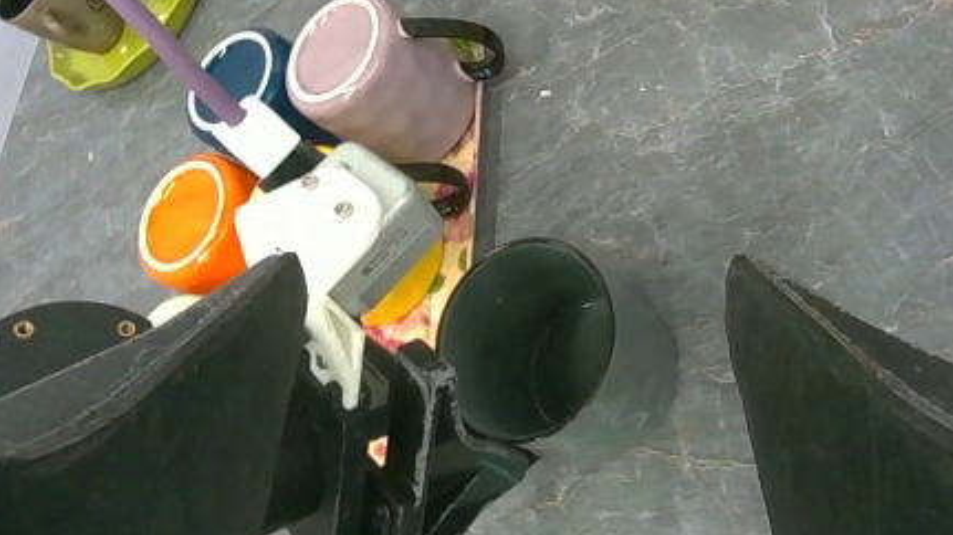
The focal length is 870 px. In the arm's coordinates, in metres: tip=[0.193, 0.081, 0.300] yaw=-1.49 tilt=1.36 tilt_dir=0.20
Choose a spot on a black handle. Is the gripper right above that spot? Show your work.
Black handle: pixel (419, 29)
Going straight down, the gripper lands at: (848, 458)
Gap right in the image ≈ -0.180 m
Gap up in the image ≈ 0.236 m
Image right, in the arm's axes = (cos(yaw), sin(yaw)) = (cos(-1.49), sin(-1.49)) = (0.081, -0.997)
Image up, in the arm's axes = (-sin(yaw), cos(yaw)) = (0.997, 0.081)
Move = gap right × image right + gap up × image up = -0.180 × (0.081, -0.997) + 0.236 × (0.997, 0.081) = (0.221, 0.199) m
New position = tip + move = (0.193, 0.081) + (0.221, 0.199) = (0.414, 0.280) m
Distance to move = √(0.221² + 0.199²) = 0.297 m
Lined up (within 0.02 m)? 0.297 ≥ 0.02, so no
